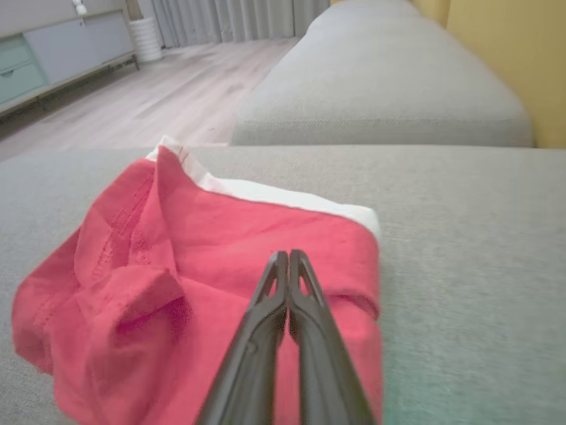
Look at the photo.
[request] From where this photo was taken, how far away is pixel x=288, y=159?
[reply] Maybe 33.5 cm.
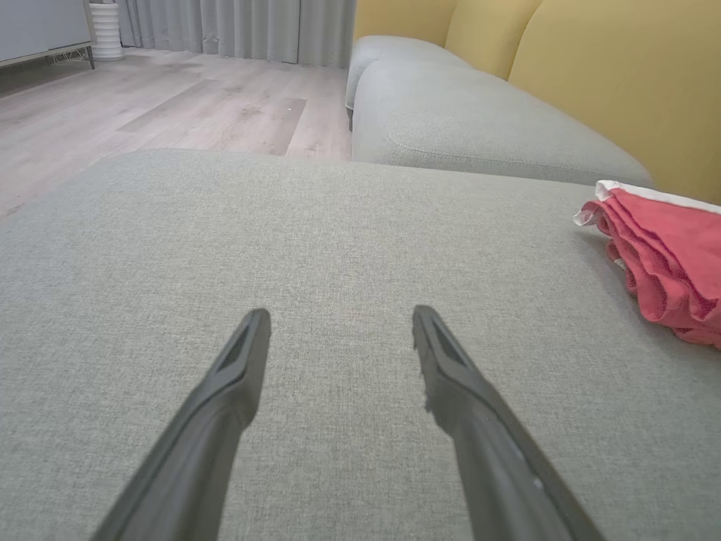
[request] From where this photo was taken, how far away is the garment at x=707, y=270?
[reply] Maybe 23.4 cm.
